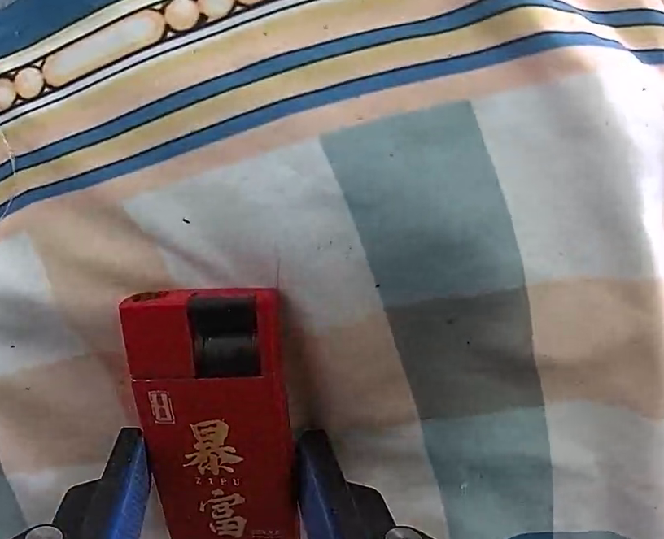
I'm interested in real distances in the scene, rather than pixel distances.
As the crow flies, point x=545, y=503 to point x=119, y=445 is 10.1 centimetres.
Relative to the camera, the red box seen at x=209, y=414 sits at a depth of 9.7 centimetres.
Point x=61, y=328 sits 10.4 centimetres from the camera.
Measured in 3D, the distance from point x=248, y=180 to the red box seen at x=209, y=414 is 4.7 centimetres.
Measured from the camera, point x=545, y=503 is 10.5 centimetres away.
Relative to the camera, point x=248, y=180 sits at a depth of 9.3 centimetres.
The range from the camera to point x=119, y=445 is 9.6 centimetres.
